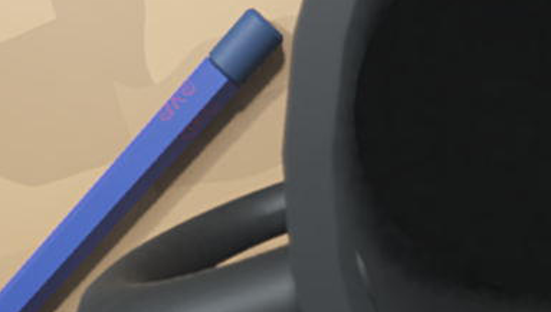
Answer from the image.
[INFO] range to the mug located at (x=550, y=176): 12.6cm
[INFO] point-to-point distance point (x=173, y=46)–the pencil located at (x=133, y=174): 3.2cm
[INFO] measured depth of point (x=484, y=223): 12.9cm
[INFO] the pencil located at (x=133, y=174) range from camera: 13.3cm
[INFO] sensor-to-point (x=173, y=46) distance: 13.8cm
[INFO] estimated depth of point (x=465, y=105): 12.7cm
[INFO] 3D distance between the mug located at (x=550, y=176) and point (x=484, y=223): 1.6cm
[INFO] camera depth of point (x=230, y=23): 13.6cm
